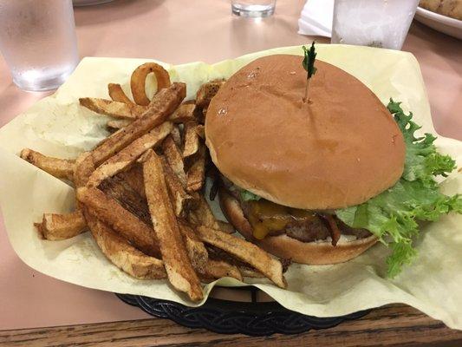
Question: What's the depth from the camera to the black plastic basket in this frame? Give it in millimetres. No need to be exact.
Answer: About 393 mm.

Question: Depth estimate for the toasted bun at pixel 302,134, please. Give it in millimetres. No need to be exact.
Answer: About 423 mm.

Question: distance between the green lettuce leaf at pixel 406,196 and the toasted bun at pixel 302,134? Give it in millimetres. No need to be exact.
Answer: About 75 mm.

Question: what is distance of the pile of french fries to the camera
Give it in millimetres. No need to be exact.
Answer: About 420 mm.

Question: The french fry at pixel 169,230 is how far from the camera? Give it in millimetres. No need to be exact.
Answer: About 405 mm.

